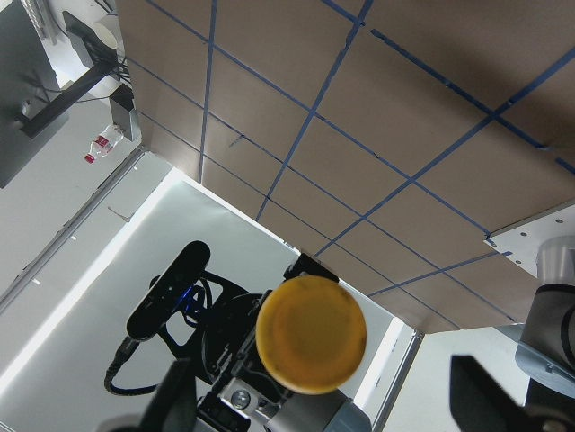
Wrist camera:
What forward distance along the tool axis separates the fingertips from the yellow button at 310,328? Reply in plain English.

In the pointing direction, the distance still to close between the jaws and the yellow button at 310,328 is 1.3 in.

